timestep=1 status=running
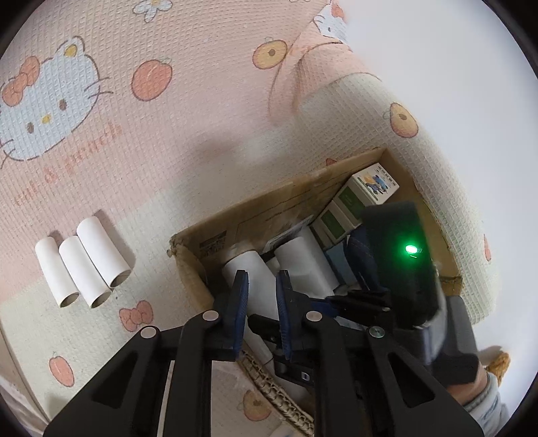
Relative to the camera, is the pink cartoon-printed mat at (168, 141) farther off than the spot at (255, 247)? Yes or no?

yes

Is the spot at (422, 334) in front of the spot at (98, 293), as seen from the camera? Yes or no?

yes

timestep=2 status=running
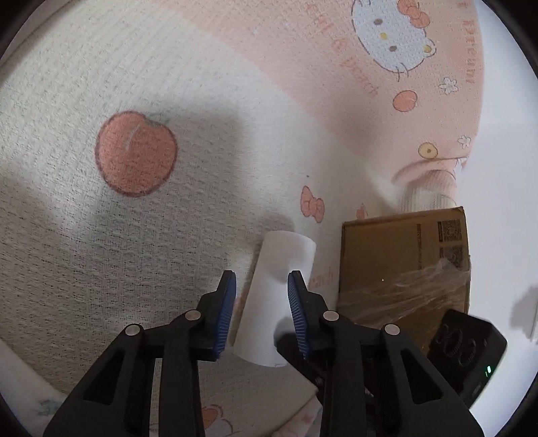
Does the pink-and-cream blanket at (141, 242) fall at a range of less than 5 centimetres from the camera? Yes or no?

no

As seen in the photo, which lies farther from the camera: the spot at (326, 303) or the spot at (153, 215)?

the spot at (326, 303)

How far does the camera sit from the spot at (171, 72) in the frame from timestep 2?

11.7 centimetres

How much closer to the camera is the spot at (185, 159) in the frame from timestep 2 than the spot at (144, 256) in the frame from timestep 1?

14.0 centimetres

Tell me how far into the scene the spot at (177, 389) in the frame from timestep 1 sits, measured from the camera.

4.1 centimetres

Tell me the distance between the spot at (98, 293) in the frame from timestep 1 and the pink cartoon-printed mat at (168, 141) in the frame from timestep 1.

26.3 centimetres

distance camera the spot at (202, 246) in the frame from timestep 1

13.5 centimetres

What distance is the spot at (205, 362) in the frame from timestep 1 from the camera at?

5.7 centimetres

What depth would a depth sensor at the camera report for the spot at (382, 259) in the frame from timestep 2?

25.1 centimetres

